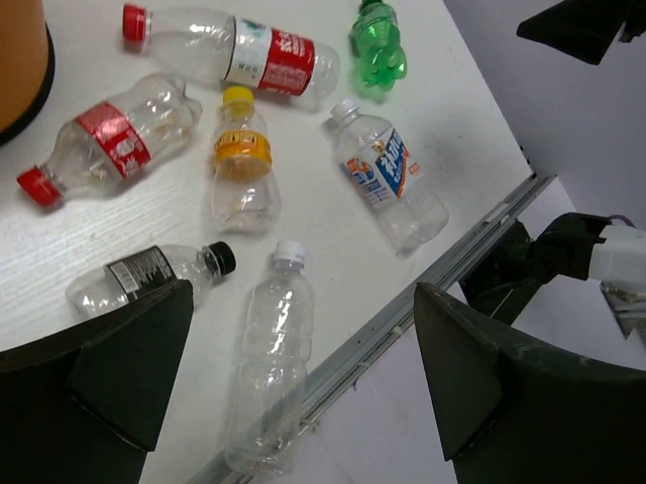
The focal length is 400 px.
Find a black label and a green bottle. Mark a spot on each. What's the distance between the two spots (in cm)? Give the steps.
Black label: at (144, 271), depth ≈ 31.0 cm
Green bottle: at (380, 65), depth ≈ 50.1 cm
Difference in the image plane ≈ 33.1 cm
Depth difference = 50.1 - 31.0 = 19.1 cm
Straight-line distance = √(difference in the image plane² + depth difference²) = √(33.1² + 19.1²) = 38.2 cm
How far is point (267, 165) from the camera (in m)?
0.393
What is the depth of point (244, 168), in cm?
38.8
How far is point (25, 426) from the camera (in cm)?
6.7
